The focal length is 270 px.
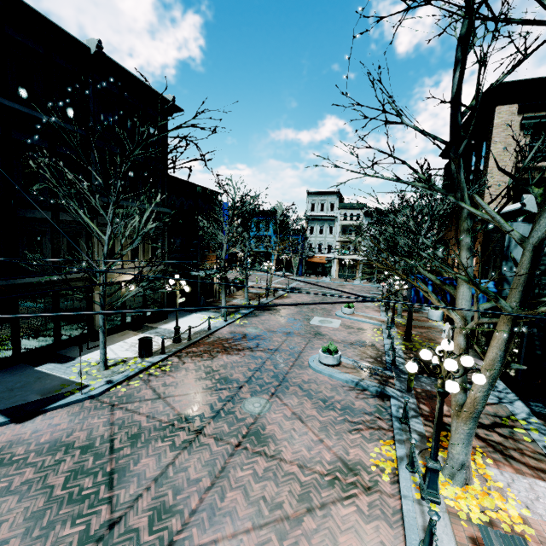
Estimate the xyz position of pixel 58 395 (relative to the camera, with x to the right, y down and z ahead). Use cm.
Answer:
(-745, 425, 948)

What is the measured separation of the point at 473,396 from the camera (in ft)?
20.2

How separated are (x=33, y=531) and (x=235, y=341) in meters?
10.6

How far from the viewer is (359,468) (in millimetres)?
7102

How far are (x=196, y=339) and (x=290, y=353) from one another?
5258 mm

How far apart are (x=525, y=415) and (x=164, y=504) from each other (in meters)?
11.7

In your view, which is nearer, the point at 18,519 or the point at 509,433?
the point at 18,519

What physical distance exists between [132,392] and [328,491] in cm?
748

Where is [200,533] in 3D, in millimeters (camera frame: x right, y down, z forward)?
(-1436, 5131, 5375)

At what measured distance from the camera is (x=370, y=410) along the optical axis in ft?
31.5

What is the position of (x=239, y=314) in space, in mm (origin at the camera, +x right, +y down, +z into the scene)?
(-2565, 3150, 20781)

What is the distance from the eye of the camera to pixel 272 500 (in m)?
6.13

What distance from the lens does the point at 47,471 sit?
6.62 meters

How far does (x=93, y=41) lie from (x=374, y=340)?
2104 centimetres

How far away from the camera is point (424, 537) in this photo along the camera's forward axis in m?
5.09

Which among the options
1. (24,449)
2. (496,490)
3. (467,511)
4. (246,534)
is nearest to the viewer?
(246,534)

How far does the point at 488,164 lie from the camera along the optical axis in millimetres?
14430

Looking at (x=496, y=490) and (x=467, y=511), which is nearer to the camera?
(x=467, y=511)

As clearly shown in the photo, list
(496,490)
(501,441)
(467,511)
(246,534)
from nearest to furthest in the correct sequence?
(246,534) < (467,511) < (496,490) < (501,441)

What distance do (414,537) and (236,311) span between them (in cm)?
1724

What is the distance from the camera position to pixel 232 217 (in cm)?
1841

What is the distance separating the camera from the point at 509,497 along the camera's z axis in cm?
629

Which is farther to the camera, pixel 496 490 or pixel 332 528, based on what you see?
pixel 496 490
